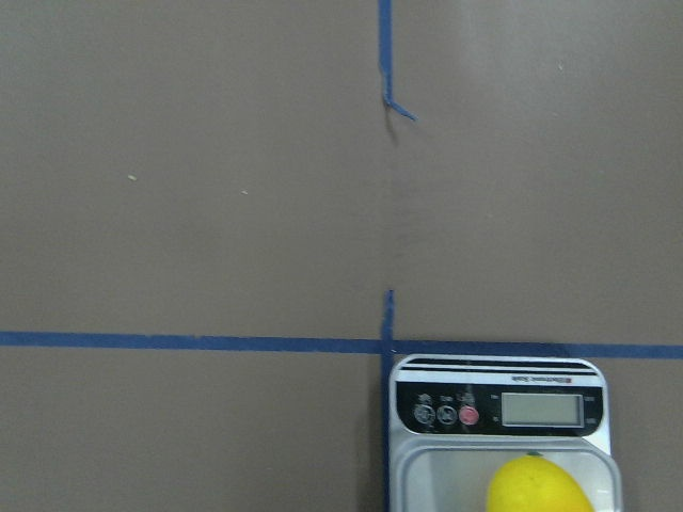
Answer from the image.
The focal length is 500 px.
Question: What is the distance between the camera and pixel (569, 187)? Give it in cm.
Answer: 33.9

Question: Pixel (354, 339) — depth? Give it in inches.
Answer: 12.6

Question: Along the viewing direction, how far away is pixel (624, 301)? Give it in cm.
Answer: 33.6

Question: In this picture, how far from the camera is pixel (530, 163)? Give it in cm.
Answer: 33.8

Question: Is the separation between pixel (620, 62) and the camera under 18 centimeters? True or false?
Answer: False

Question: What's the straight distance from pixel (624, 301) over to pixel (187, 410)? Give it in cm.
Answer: 29.7

